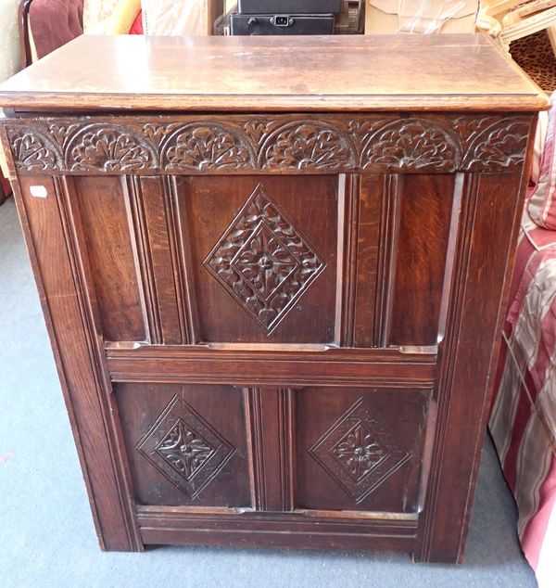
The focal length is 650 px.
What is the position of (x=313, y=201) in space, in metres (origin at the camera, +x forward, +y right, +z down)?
(0.98, 0.05, -0.14)

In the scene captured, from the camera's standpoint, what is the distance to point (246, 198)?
0.98 metres

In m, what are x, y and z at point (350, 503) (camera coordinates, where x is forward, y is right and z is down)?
(1.28, 0.14, 0.41)

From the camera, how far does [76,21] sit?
2916 mm

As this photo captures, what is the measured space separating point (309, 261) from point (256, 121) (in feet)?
0.80

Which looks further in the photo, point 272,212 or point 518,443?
point 518,443

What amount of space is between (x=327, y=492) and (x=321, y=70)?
0.78 meters

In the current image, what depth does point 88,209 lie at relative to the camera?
3.31ft

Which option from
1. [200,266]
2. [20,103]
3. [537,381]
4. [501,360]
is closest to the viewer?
[20,103]

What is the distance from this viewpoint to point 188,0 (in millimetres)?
1661

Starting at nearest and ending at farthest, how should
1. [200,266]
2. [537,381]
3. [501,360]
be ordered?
[200,266] → [537,381] → [501,360]

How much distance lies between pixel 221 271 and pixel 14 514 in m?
0.86

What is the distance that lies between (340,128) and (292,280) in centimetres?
26

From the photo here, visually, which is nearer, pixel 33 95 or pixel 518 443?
pixel 33 95

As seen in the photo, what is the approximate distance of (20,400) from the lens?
181 centimetres

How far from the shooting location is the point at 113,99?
34.9 inches

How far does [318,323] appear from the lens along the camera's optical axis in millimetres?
1090

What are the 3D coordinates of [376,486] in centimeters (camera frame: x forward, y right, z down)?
(125, 19, 37)

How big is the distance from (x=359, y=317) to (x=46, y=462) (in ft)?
3.17

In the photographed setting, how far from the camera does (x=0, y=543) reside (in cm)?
141

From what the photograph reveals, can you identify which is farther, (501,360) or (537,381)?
(501,360)

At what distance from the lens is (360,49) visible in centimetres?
115

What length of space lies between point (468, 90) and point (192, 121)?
385 mm
